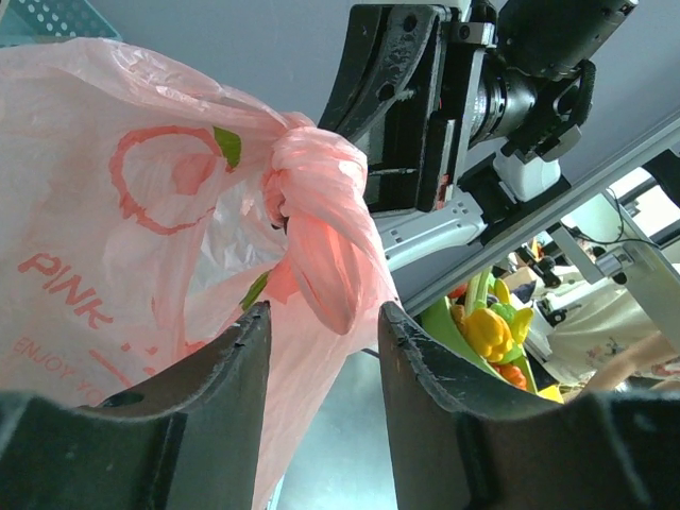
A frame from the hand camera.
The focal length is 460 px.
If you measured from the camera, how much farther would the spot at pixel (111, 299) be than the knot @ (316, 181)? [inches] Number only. 2.5
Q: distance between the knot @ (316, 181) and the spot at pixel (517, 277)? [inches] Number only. 50.2
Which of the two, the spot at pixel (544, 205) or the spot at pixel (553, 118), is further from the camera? spot at pixel (544, 205)
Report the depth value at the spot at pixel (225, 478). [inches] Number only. 3.5
